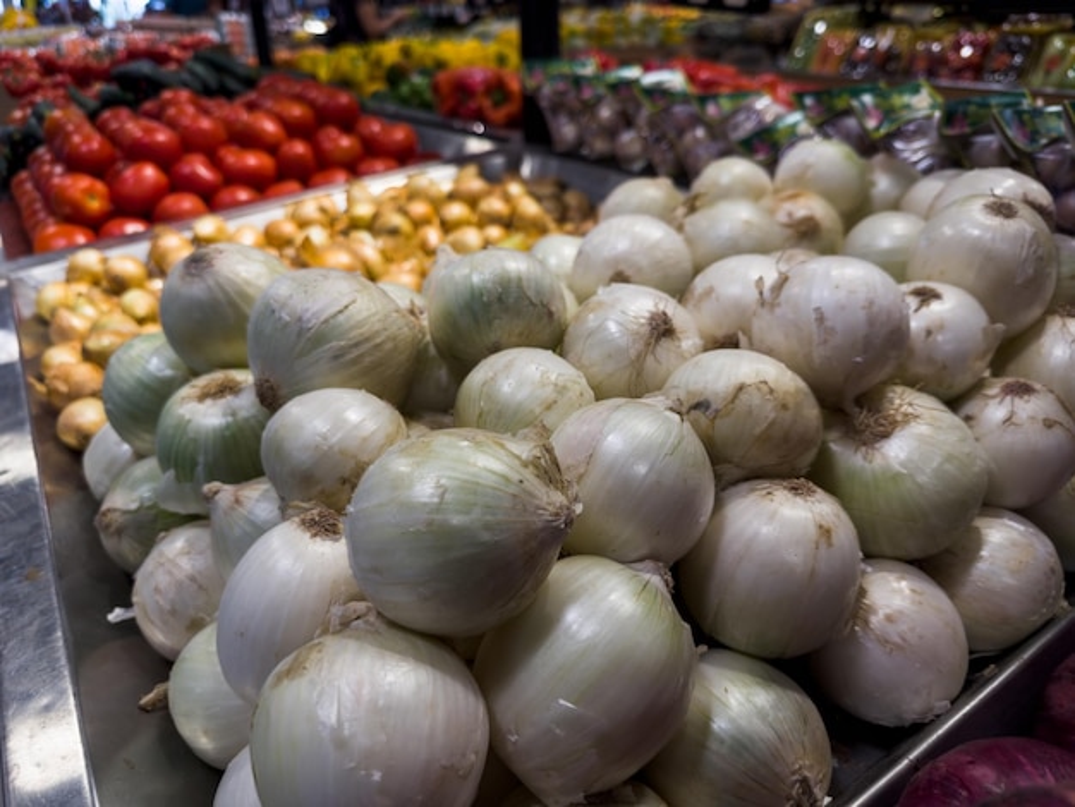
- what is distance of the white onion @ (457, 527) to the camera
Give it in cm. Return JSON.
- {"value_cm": 49.3}
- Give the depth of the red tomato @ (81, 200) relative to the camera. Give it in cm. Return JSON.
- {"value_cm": 106.9}
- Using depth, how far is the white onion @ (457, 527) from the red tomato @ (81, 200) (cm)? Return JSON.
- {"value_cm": 75.0}
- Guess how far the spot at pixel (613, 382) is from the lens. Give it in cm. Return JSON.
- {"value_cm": 60.0}
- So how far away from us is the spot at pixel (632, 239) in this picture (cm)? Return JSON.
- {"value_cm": 66.4}
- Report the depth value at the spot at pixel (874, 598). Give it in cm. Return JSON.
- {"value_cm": 57.2}
